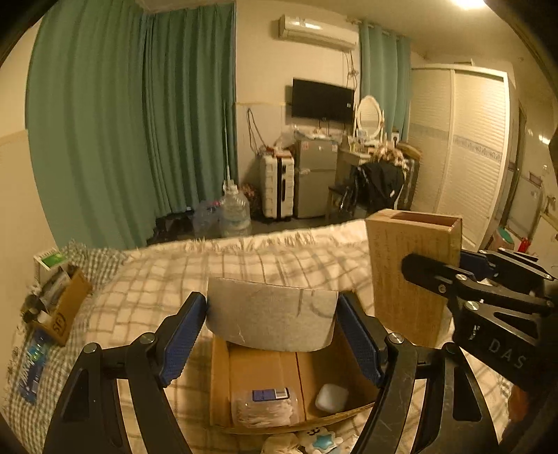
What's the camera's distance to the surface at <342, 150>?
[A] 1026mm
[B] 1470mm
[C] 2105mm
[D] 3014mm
C
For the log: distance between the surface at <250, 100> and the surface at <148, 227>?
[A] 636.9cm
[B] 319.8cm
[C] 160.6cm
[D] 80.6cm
C
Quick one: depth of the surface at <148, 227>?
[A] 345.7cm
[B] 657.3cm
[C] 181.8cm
C
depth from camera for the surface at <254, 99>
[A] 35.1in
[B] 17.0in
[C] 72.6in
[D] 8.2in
C
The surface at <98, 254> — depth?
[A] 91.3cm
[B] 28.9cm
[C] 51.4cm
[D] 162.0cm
C
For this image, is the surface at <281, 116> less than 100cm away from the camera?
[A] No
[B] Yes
A
